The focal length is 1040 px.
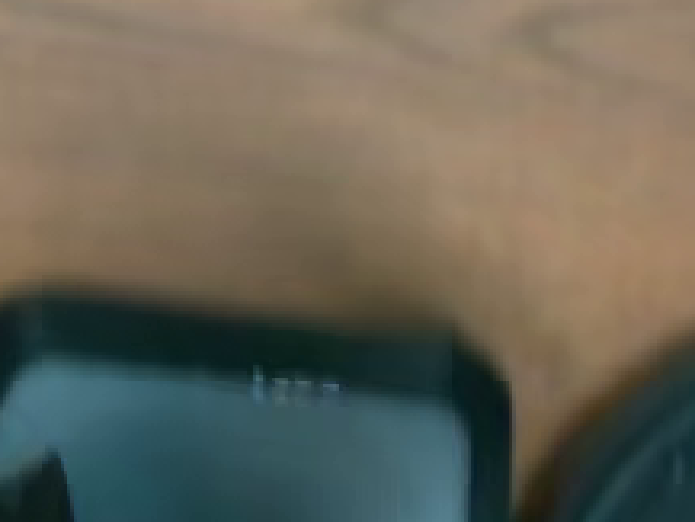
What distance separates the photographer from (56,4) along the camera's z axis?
0.499 meters

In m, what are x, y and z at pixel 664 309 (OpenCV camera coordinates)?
(0.132, 0.020, 0.426)

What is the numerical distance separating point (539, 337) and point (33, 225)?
0.681 feet

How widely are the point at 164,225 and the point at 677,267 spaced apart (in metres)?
0.215

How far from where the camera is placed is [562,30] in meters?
0.508

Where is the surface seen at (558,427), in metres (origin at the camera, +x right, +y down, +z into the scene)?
(0.081, 0.063, 0.398)

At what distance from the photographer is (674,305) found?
42.7 cm

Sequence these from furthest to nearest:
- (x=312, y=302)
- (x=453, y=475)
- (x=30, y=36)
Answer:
(x=30, y=36) > (x=312, y=302) > (x=453, y=475)

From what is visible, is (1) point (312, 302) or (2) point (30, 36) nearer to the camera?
(1) point (312, 302)

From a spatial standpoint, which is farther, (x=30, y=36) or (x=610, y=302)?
(x=30, y=36)

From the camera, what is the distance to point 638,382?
16.02 inches

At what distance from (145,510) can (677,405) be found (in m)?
0.196

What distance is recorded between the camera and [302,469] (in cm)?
38.2

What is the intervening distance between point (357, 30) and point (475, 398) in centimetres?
20.7

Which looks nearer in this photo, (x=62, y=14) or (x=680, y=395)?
(x=680, y=395)

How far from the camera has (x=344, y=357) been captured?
38.1 centimetres

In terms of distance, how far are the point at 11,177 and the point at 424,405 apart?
0.641 ft

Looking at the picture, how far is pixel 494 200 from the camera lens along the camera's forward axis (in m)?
0.451

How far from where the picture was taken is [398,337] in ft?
1.206

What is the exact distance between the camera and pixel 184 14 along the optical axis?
500mm

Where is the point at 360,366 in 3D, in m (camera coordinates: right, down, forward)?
(0.006, 0.037, 0.385)

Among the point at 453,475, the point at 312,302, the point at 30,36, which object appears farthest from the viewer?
the point at 30,36

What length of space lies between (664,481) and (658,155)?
15.8 centimetres
